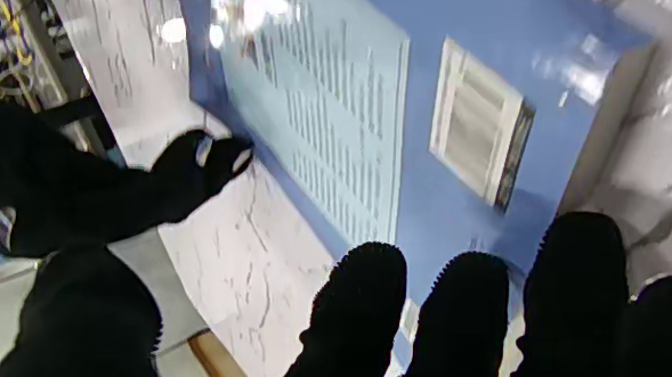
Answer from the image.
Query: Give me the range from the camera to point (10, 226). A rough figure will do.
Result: Roughly 27 cm
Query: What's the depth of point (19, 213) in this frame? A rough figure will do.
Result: Roughly 27 cm
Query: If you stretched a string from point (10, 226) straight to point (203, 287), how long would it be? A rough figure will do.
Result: Roughly 50 cm
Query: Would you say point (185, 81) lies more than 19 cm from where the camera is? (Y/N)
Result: Y
